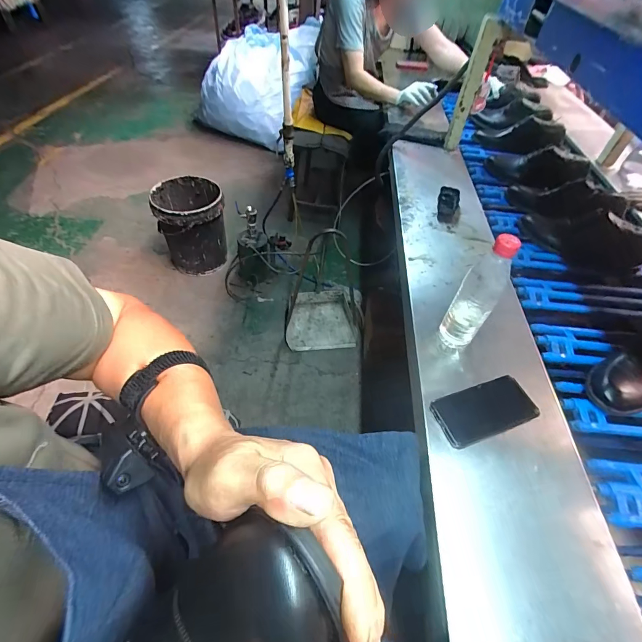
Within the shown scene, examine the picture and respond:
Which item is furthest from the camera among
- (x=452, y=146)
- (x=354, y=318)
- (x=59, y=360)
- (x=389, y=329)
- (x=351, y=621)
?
(x=354, y=318)

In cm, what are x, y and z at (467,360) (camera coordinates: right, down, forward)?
(28.4, 7.7, 67.8)

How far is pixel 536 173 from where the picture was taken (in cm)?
118.4

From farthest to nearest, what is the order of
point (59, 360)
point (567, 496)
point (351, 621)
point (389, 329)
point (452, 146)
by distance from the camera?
point (389, 329) > point (452, 146) > point (567, 496) > point (59, 360) > point (351, 621)

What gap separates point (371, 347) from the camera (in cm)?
156.5

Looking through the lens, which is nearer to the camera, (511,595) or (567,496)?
(511,595)

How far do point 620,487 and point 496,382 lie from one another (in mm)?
230

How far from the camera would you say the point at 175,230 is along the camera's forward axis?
5.615ft

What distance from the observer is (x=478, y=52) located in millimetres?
1058

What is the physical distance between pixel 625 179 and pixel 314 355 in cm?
136.0

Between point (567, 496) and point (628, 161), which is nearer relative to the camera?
point (567, 496)

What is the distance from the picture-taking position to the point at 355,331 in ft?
5.66

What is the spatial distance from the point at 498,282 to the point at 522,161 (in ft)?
3.04

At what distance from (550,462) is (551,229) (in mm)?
736

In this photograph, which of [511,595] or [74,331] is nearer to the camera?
[74,331]

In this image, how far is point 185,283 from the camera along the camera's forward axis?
1953 millimetres

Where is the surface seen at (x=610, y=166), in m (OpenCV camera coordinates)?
(1.075, -0.576, 1.298)

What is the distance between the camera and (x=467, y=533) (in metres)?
0.47

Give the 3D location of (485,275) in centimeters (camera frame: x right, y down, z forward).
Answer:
(25.2, -7.0, 53.5)

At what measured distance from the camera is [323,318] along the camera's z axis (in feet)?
5.87

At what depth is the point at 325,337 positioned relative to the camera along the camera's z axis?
1.71m

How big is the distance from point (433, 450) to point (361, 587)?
0.41 m

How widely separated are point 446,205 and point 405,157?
0.38 metres
